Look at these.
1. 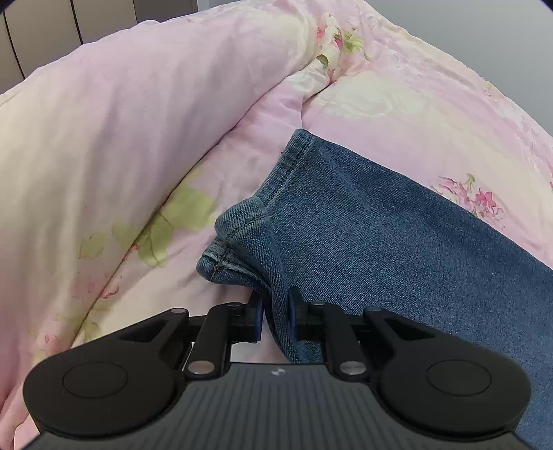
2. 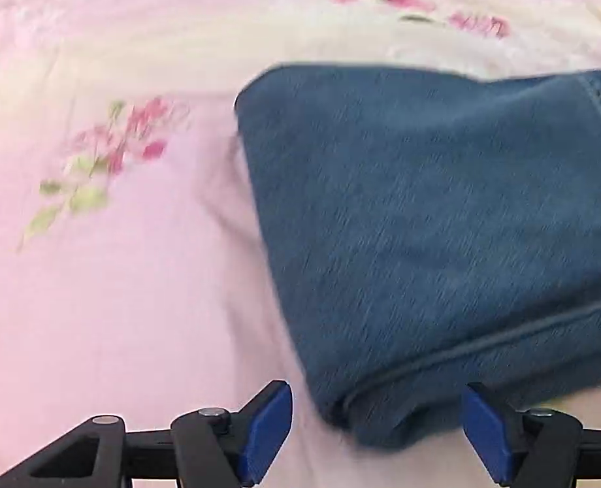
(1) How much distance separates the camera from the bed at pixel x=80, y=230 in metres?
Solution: 0.287 meters or so.
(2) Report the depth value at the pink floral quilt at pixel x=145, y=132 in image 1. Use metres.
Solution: I'd estimate 0.156 meters.
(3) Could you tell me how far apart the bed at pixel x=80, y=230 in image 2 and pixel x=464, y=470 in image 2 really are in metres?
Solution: It's about 0.257 meters.
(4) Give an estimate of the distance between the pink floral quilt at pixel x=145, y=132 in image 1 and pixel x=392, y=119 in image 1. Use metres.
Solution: Approximately 0.283 meters.
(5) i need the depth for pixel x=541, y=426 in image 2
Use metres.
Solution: It's about 0.085 meters away.
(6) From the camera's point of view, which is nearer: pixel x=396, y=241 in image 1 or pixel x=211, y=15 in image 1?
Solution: That's pixel x=396, y=241 in image 1.
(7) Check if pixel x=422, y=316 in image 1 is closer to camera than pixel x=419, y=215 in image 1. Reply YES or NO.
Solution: YES
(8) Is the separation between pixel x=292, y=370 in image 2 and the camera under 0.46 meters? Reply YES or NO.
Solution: YES
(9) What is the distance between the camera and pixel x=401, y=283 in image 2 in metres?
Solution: Looks like 0.197 meters.
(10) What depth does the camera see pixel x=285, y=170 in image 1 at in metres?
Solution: Around 0.202 meters.
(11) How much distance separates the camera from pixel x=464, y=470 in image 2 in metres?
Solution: It's about 0.185 meters away.
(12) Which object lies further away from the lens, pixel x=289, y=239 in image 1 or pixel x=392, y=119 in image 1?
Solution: Pixel x=392, y=119 in image 1 is the more distant one.
